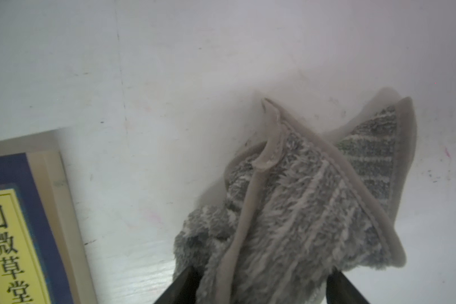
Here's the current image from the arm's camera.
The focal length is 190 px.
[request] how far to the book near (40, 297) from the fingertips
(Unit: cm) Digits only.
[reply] 11.8
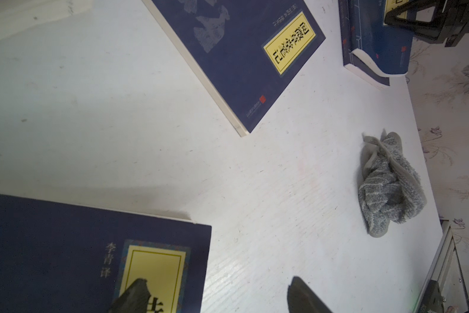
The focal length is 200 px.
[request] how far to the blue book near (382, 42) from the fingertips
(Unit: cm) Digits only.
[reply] 44.1
